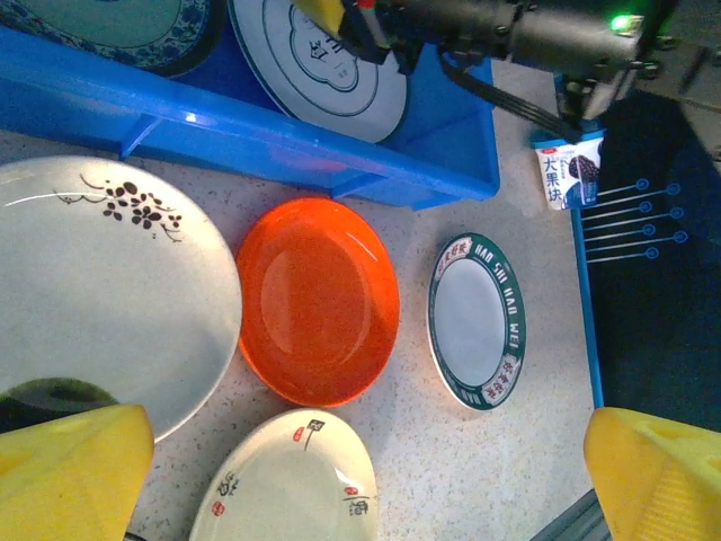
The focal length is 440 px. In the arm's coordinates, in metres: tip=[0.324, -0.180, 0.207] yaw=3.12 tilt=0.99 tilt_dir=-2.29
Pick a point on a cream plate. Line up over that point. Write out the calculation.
Cream plate: pixel (287, 486)
Spot straight below the gripper: (109, 391)
Error right in the image ≈ 0.116 m
Error up in the image ≈ -0.065 m
Image right, in the arm's axes = (cos(yaw), sin(yaw)) = (cos(3.12), sin(3.12)) = (-1.000, 0.022)
Image up, in the arm's axes = (-sin(yaw), cos(yaw)) = (-0.022, -1.000)
Move = error right × image right + error up × image up = 0.116 × (-1.000, 0.022) + (-0.065) × (-0.022, -1.000) = (-0.115, 0.068) m
Goal = tip + move = (0.324, -0.180) + (-0.115, 0.068) = (0.209, -0.112) m
Distance to move = √((-0.115)² + 0.068²) = 0.134 m
Lined up before moving (within 0.02 m)? 0.134 ≥ 0.02, so no
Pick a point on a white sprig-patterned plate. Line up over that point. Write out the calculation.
White sprig-patterned plate: pixel (103, 293)
Spot straight below the gripper: (109, 391)
Error right in the image ≈ -0.010 m
Error up in the image ≈ 0.052 m
Image right, in the arm's axes = (cos(yaw), sin(yaw)) = (cos(3.12), sin(3.12)) = (-1.000, 0.022)
Image up, in the arm's axes = (-sin(yaw), cos(yaw)) = (-0.022, -1.000)
Move = error right × image right + error up × image up = -0.010 × (-1.000, 0.022) + 0.052 × (-0.022, -1.000) = (0.009, -0.052) m
Goal = tip + move = (0.324, -0.180) + (0.009, -0.052) = (0.333, -0.232) m
Distance to move = √(0.009² + (-0.052)²) = 0.053 m
Lined up before moving (within 0.02 m)? 0.053 ≥ 0.02, so no
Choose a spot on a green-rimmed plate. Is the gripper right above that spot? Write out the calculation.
Green-rimmed plate: pixel (479, 319)
Spot straight below the gripper: (109, 391)
Error right in the image ≈ 0.349 m
Error up in the image ≈ 0.068 m
Image right, in the arm's axes = (cos(yaw), sin(yaw)) = (cos(3.12), sin(3.12)) = (-1.000, 0.022)
Image up, in the arm's axes = (-sin(yaw), cos(yaw)) = (-0.022, -1.000)
Move = error right × image right + error up × image up = 0.349 × (-1.000, 0.022) + 0.068 × (-0.022, -1.000) = (-0.350, -0.060) m
Goal = tip + move = (0.324, -0.180) + (-0.350, -0.060) = (-0.026, -0.240) m
Distance to move = √((-0.350)² + (-0.060)²) = 0.355 m
Lined up (within 0.02 m)? 0.355 ≥ 0.02, so no
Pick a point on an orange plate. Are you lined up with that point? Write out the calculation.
Orange plate: pixel (318, 298)
Spot straight below the gripper: (109, 391)
Error right in the image ≈ 0.134 m
Error up in the image ≈ 0.066 m
Image right, in the arm's axes = (cos(yaw), sin(yaw)) = (cos(3.12), sin(3.12)) = (-1.000, 0.022)
Image up, in the arm's axes = (-sin(yaw), cos(yaw)) = (-0.022, -1.000)
Move = error right × image right + error up × image up = 0.134 × (-1.000, 0.022) + 0.066 × (-0.022, -1.000) = (-0.135, -0.063) m
Goal = tip + move = (0.324, -0.180) + (-0.135, -0.063) = (0.189, -0.243) m
Distance to move = √((-0.135)² + (-0.063)²) = 0.149 m
Lined up (within 0.02 m)? 0.149 ≥ 0.02, so no
